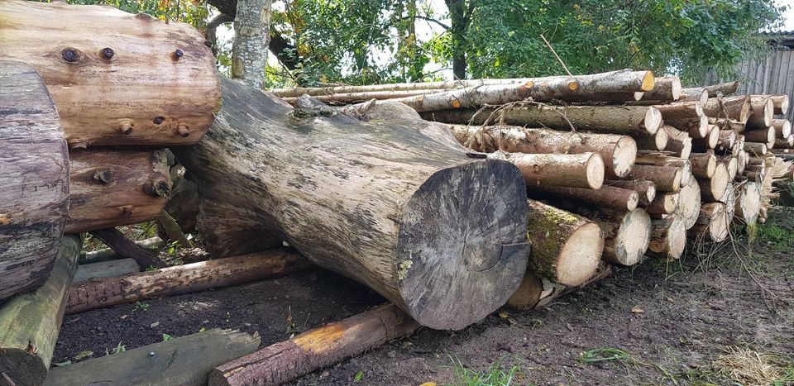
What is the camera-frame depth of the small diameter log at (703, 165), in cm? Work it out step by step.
Opposite edges: (690, 160), (717, 160)
Actual size parallel to the image plane ≈ 21.5 cm
Size in the image = 717 - 690 = 27 px
Focal length ≈ 540 px
Depth = focal length · actual size / size in the image = 540 · 21.5 / 27 = 430.0 cm
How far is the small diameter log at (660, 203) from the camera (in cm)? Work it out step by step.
Opposite edges: (646, 207), (677, 207)
Actual size parallel to the image plane ≈ 22.2 cm
Size in the image = 677 - 646 = 31 px
Depth = focal length · actual size / size in the image = 540 · 22.2 / 31 = 386.7 cm
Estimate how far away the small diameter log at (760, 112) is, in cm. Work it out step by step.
Opposite edges: (760, 96), (760, 128)
Actual size parallel to the image plane ≈ 29.9 cm
Size in the image = 128 - 96 = 32 px
Depth = focal length · actual size / size in the image = 540 · 29.9 / 32 = 504.6 cm
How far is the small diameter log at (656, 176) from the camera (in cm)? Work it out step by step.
Opposite edges: (629, 175), (681, 178)
Actual size parallel to the image plane ≈ 36.1 cm
Size in the image = √((681 - 629)² + (178 - 175)²) = 52 px
Depth = focal length · actual size / size in the image = 540 · 36.1 / 52 = 374.9 cm
